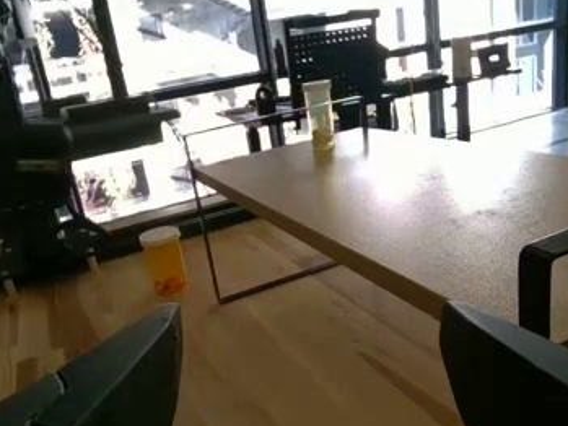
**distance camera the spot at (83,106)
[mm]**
1134 mm

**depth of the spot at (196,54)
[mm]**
3827 mm

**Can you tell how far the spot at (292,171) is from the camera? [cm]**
44.1 cm

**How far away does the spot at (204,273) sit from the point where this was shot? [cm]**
62.9 cm

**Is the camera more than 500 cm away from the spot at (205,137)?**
No

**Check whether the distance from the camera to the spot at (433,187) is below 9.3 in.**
No

